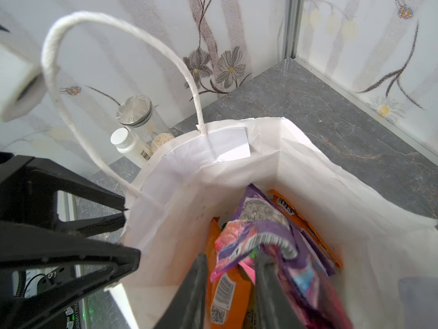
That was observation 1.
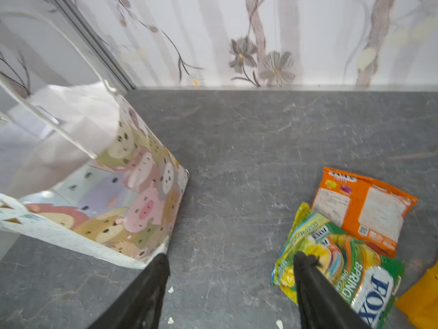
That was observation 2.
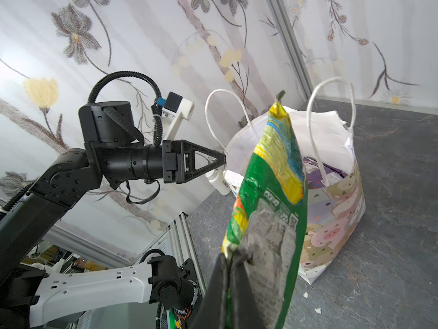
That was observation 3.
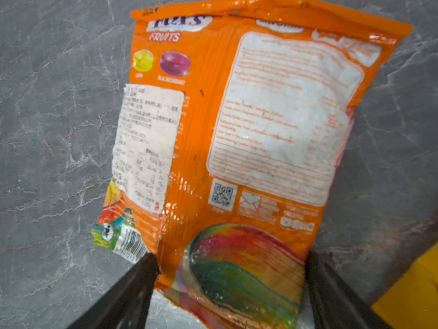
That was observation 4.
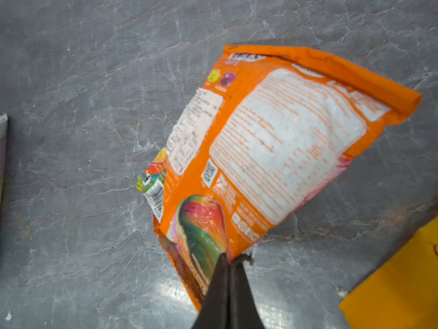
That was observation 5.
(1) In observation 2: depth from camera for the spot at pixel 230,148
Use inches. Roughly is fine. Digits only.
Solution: 18
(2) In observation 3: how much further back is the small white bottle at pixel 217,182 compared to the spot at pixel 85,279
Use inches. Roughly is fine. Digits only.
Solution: 11
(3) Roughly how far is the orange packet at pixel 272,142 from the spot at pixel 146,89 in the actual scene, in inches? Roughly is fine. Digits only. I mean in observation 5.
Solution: 6
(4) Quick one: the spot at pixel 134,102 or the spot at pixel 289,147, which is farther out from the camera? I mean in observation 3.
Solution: spot at pixel 134,102
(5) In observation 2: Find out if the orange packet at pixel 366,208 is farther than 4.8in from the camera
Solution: yes
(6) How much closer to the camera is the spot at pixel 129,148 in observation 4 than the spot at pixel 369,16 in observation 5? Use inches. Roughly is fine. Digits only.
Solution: 1
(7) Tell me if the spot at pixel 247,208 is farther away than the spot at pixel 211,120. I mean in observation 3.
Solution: no
